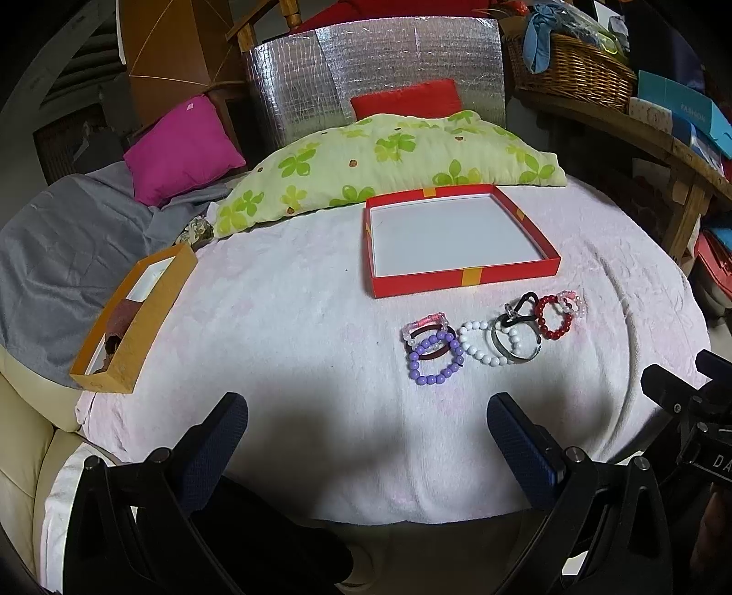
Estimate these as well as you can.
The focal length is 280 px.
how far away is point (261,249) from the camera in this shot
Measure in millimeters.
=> 517
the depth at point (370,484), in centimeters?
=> 23.1
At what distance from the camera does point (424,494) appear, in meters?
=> 0.218
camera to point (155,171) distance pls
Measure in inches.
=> 23.9
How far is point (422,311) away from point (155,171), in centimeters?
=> 88.8
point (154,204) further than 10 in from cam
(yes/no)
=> Yes
